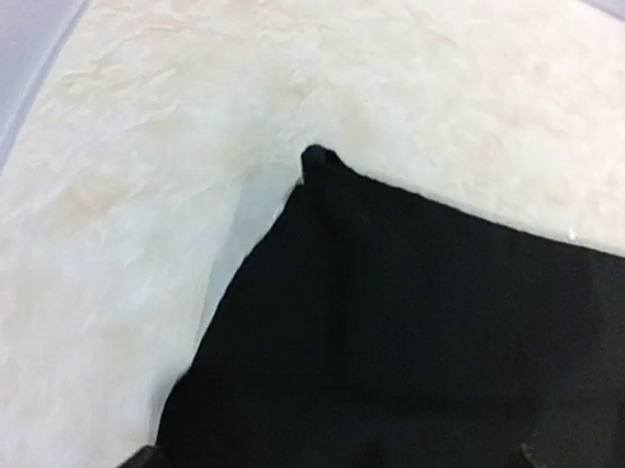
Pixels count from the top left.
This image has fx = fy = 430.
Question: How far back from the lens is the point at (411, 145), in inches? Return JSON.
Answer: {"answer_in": 9.4}

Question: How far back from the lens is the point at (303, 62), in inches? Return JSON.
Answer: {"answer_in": 9.9}

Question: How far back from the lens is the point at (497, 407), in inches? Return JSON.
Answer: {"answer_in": 7.4}

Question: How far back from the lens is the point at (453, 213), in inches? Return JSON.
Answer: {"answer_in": 8.6}

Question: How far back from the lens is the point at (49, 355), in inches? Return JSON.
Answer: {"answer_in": 7.4}

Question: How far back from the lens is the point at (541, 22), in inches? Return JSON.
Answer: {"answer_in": 11.4}

